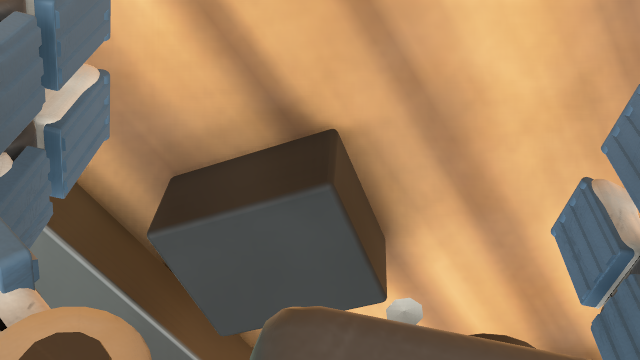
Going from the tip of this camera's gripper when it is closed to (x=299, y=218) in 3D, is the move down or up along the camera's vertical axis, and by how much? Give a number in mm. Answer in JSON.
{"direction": "down", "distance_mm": 28}

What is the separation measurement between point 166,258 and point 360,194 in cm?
6.3

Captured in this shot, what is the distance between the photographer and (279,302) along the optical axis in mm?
193

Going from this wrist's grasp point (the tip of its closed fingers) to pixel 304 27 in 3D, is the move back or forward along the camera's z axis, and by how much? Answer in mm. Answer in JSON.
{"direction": "forward", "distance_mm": 20}

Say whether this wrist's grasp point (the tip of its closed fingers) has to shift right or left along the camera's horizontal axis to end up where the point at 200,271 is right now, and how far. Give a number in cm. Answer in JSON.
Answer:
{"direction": "left", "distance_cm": 4.6}

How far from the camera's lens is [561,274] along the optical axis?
0.717 feet

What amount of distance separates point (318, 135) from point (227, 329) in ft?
0.237

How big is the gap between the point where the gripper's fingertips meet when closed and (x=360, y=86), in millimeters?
32

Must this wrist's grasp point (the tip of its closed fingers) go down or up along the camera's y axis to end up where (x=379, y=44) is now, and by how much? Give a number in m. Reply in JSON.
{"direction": "up", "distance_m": 0.021}

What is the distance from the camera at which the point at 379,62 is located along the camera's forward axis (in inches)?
6.83

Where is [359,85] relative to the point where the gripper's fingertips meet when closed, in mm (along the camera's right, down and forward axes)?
(2, -10, 30)

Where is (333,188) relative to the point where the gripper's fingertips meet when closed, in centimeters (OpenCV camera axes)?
(-0.6, 2.0, 1.7)

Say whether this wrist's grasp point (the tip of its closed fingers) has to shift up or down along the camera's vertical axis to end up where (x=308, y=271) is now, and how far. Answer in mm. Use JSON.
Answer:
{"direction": "down", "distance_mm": 45}

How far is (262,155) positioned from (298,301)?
0.156 feet

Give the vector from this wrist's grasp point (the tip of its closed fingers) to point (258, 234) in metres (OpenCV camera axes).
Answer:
(-0.027, 0.033, 0.027)

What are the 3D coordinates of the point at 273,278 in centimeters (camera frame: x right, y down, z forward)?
(-1.4, 3.0, 18.6)

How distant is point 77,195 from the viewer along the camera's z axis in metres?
0.204

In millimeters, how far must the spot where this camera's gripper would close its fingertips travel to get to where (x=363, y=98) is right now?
33

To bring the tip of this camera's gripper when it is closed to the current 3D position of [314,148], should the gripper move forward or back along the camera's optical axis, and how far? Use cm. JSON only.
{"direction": "forward", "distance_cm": 3.2}

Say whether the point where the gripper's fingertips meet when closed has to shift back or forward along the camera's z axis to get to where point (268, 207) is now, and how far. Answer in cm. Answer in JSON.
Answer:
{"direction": "forward", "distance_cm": 2.1}
